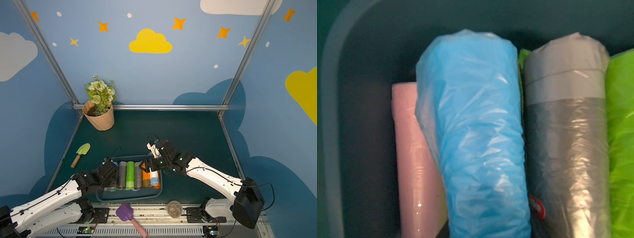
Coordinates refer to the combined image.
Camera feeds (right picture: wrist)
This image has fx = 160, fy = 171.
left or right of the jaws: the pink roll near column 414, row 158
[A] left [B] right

A

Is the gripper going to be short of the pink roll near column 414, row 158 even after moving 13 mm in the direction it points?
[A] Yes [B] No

A

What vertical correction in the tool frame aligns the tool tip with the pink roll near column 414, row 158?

19 mm up

